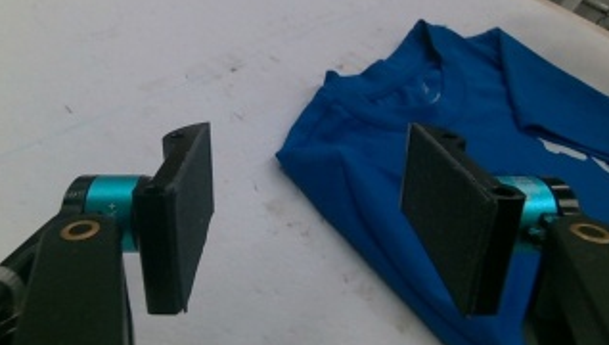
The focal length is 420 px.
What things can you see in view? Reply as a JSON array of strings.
["blue garment", "white surface", "left gripper finger", "right gripper finger"]
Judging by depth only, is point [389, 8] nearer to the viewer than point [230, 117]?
no
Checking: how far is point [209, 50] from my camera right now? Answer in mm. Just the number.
251
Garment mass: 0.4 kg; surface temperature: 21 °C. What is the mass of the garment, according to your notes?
0.4 kg
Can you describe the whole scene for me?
My two black gripper fingers, with teal parts behind them, are held apart over a white surface with some dark smudges. A blue garment lies on the surface, mostly toward the right side of the view.
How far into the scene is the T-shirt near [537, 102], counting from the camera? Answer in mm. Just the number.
320
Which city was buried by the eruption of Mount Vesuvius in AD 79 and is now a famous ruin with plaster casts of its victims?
That city was Pompeii.
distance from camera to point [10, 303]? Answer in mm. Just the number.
61
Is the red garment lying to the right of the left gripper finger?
The garment lying there is blue, not red.
